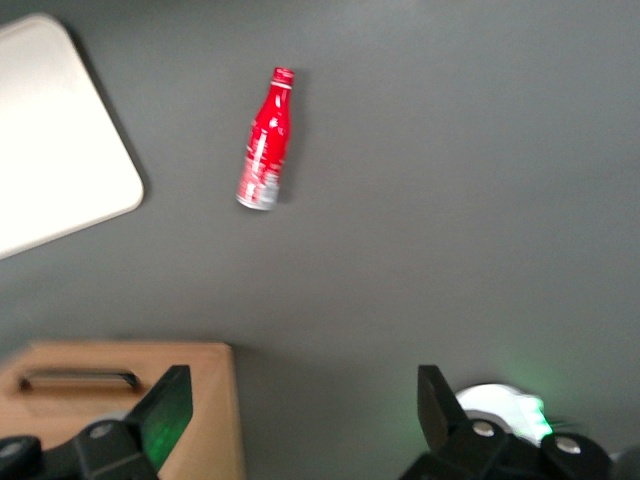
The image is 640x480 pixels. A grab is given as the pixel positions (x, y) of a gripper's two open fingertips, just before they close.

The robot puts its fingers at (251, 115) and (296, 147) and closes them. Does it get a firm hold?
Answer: Yes

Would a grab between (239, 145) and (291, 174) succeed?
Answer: Yes

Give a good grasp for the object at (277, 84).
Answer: [[245, 133], [295, 146]]

